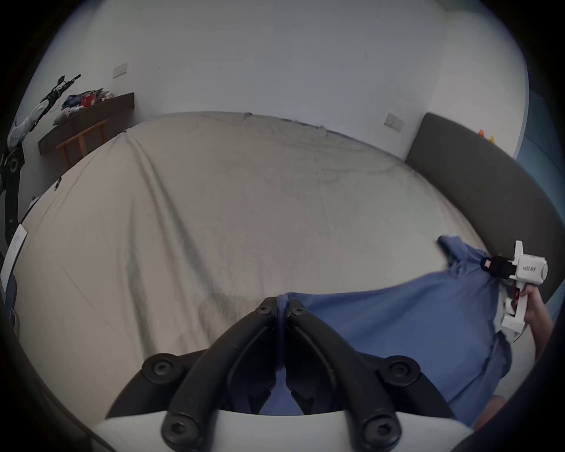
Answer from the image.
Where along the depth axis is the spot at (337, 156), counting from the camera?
Estimated at 58.0 centimeters.
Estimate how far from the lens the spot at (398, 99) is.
Approximately 79.1 centimeters.
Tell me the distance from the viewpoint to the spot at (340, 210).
About 32.0 centimeters.
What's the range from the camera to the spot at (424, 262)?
Its depth is about 26.5 centimeters.
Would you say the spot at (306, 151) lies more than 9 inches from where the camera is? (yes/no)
yes
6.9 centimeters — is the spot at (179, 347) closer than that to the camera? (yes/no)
no
